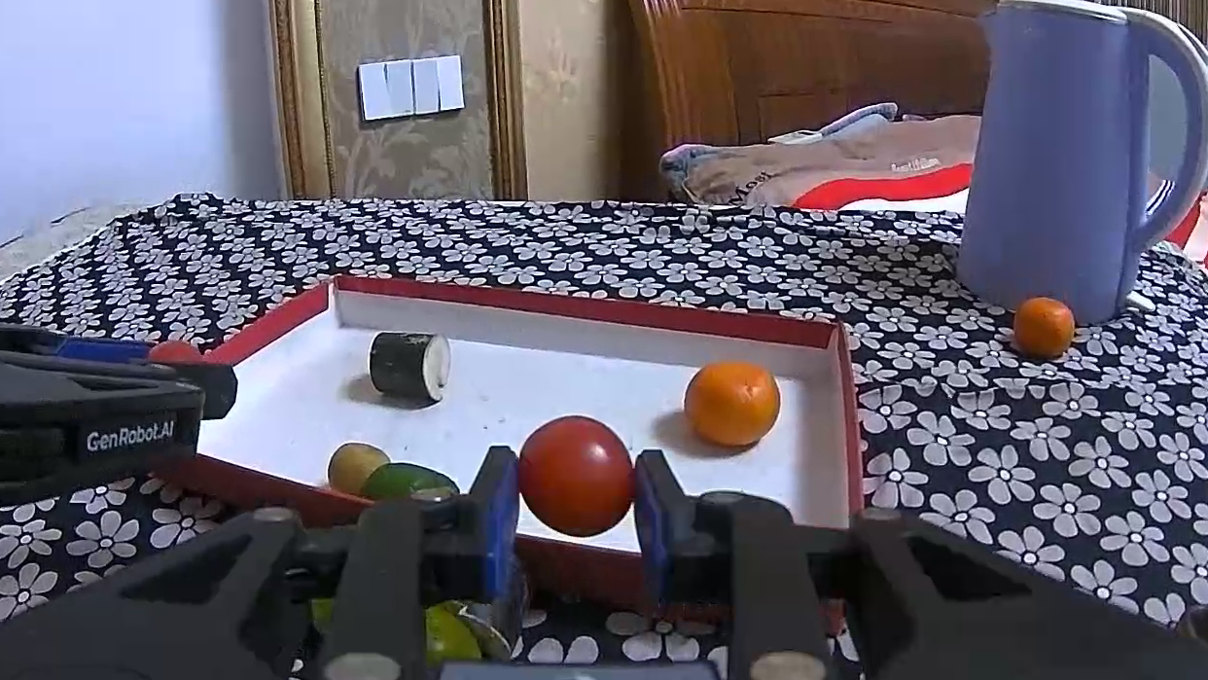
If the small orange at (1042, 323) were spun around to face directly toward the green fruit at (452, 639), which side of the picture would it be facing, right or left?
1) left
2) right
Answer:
1
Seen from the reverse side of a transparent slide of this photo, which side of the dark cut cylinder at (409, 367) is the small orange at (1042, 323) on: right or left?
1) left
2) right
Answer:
1
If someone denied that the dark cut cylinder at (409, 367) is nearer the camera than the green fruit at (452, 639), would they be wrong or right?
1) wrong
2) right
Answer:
2
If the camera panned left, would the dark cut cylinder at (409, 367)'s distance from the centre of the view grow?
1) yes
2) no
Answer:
2
